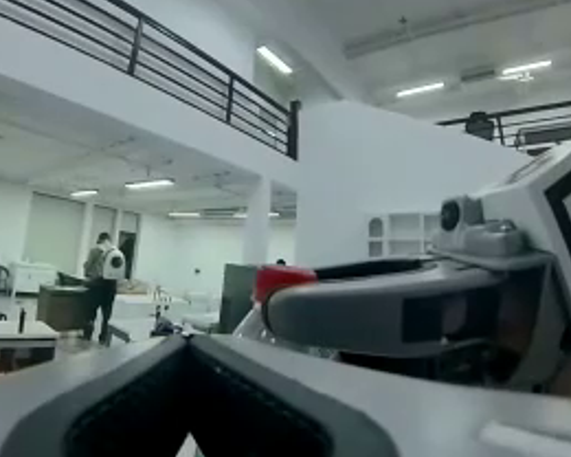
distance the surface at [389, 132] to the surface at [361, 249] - 1.64 m
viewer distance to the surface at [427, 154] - 4.32 m
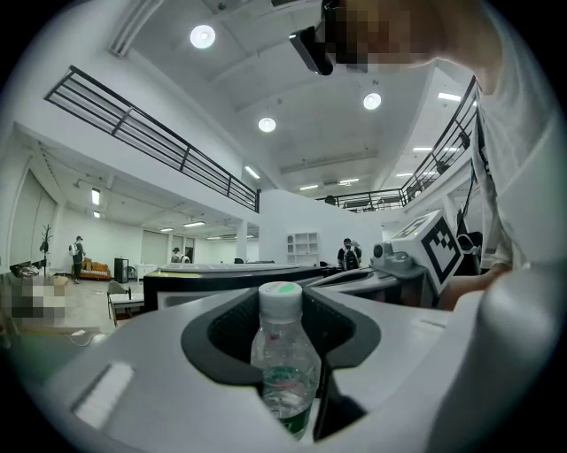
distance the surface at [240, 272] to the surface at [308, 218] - 4.14 m
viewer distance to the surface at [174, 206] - 3.09 m
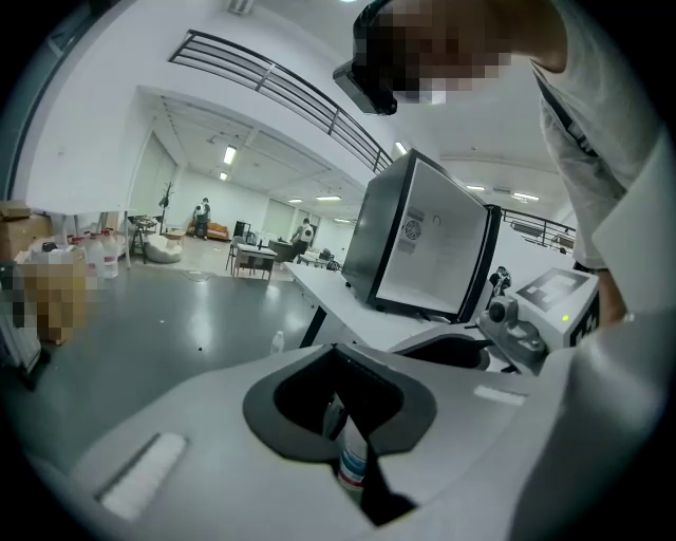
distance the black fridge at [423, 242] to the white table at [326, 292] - 0.49 m
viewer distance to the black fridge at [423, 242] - 0.65 m
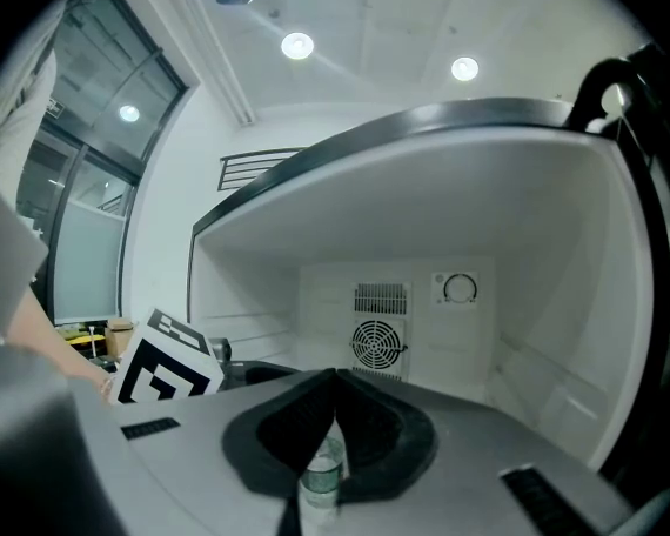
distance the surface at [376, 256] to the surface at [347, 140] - 0.18 m
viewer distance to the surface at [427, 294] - 0.24 m
